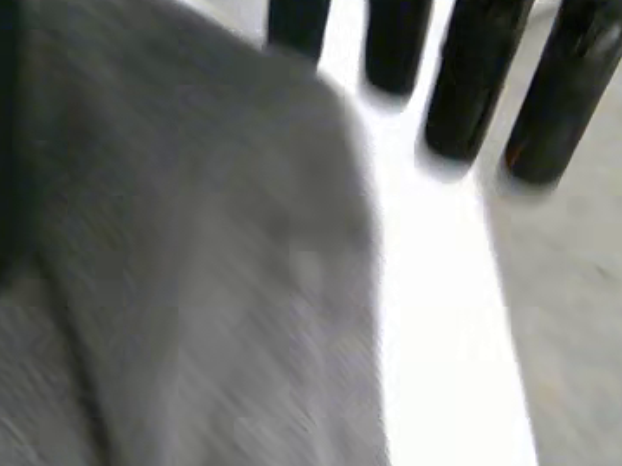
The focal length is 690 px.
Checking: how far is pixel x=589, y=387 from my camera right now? 63.3 centimetres
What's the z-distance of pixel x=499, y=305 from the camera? 68.8 centimetres
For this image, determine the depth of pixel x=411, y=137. 58.1 centimetres
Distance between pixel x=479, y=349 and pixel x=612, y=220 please 23.6 centimetres
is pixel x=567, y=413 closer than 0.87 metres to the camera yes
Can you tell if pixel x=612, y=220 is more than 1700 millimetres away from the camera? no
